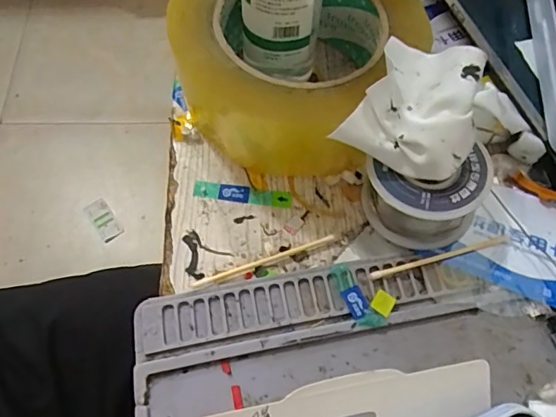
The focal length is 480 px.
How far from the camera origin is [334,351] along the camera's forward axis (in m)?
0.201

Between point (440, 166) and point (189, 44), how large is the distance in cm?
13.0

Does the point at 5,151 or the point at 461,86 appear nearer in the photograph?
the point at 461,86

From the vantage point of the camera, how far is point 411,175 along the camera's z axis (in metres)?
0.204

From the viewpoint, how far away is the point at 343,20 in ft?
0.856

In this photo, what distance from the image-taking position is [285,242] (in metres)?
0.228

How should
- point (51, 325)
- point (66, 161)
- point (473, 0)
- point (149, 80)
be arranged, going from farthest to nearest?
1. point (149, 80)
2. point (66, 161)
3. point (51, 325)
4. point (473, 0)

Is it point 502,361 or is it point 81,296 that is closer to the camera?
point 502,361

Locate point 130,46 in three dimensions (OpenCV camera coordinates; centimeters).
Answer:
(-38.1, -41.9, 124.3)

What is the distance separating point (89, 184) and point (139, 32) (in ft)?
1.503

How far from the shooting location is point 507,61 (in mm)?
260

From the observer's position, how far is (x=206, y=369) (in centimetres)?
19.8

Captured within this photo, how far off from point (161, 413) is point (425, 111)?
6.31 inches

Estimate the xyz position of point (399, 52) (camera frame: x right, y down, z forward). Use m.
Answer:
(0.056, -0.072, 0.217)

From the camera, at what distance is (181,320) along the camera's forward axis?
0.206m

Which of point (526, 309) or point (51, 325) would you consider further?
point (51, 325)

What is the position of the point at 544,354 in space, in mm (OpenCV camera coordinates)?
(115, 63, 206)

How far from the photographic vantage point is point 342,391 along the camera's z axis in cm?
17.6

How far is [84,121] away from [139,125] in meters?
0.122

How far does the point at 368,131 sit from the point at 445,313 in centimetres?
8.6

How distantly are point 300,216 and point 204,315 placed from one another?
2.56 inches

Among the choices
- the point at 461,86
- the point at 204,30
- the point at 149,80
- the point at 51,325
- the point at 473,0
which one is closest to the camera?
the point at 461,86

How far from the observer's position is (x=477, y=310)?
0.210 meters
